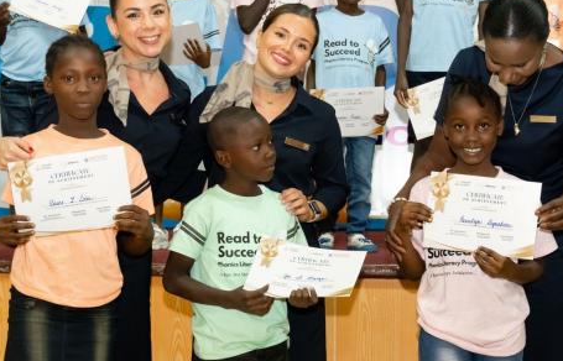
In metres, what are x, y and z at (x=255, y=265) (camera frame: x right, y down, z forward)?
(-0.08, 0.25, 3.25)

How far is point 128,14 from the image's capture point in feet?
12.4

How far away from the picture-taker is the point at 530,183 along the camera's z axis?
3.28 m

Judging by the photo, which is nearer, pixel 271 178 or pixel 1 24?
pixel 271 178

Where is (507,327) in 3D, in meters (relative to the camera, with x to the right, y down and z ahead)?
(0.68, 0.44, 3.33)

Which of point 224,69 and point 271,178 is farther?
point 224,69

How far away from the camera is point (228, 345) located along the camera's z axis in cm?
329

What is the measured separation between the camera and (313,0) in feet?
20.7

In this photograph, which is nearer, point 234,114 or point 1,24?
point 234,114

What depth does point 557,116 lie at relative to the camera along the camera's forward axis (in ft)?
11.5

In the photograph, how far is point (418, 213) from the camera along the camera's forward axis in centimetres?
335

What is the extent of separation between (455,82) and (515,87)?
0.20m

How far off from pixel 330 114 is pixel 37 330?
1.21m

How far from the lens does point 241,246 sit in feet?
10.9

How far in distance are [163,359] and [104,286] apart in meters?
1.18

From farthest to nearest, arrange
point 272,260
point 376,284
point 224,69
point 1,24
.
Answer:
point 224,69, point 1,24, point 376,284, point 272,260

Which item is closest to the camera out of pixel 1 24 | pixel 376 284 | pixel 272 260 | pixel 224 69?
pixel 272 260

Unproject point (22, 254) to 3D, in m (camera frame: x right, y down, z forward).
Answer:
(-0.77, 0.22, 3.35)

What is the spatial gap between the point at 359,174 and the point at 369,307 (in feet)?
5.65

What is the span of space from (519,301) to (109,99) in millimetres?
1486

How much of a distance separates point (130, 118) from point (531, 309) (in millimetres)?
1463

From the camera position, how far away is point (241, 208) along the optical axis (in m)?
3.36

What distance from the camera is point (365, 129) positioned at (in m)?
5.84
